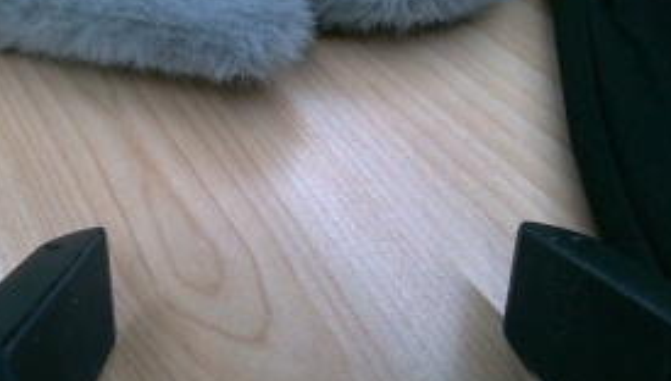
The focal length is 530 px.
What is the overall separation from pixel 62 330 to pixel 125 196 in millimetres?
52

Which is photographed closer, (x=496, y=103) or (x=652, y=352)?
(x=652, y=352)

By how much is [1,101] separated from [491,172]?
4.66 inches

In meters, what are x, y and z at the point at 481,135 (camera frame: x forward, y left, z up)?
(0.132, -0.034, 0.013)

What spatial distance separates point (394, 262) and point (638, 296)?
0.049m

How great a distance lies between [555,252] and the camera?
82 mm

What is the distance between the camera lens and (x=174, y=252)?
0.348 feet

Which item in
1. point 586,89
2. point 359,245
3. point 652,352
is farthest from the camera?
point 586,89

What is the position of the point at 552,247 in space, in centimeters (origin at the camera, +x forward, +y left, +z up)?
(8.3, -3.2, -0.9)

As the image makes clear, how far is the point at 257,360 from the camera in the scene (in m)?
0.097

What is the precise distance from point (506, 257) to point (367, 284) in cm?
3.0

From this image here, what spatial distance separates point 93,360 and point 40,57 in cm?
9.2

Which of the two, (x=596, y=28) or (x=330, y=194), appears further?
(x=596, y=28)

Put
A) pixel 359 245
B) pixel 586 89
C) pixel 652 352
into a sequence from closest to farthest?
pixel 652 352, pixel 359 245, pixel 586 89

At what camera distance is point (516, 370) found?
103 millimetres

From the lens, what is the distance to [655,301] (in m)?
0.068

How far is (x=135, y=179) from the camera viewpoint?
0.115m

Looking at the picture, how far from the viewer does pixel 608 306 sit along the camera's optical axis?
0.238ft

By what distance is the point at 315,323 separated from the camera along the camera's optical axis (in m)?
0.102

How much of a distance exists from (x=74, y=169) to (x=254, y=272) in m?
0.048

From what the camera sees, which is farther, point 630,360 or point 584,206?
point 584,206

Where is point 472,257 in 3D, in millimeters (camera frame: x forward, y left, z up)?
(114, -28, -14)

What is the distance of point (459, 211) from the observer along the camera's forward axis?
0.120 meters
